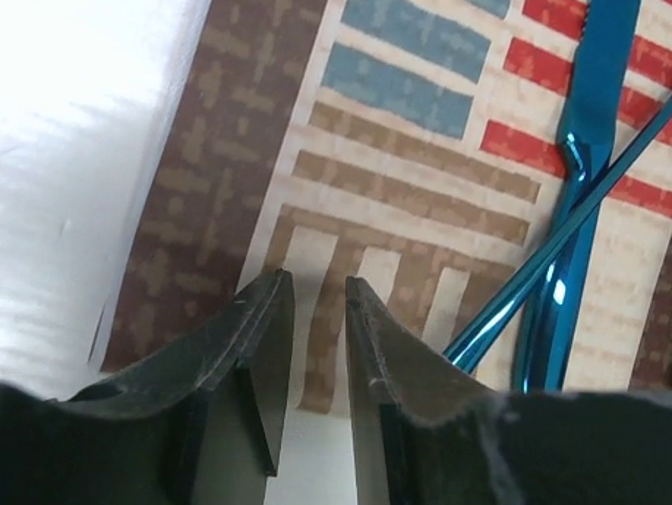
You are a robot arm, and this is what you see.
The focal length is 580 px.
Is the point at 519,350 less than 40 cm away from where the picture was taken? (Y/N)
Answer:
Y
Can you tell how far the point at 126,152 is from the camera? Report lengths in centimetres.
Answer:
~14 cm
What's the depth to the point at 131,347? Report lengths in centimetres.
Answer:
~14 cm
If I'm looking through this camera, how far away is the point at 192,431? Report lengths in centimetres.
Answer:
~6 cm
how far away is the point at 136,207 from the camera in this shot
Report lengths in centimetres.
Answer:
~14 cm
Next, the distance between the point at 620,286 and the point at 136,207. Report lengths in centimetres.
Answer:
~16 cm
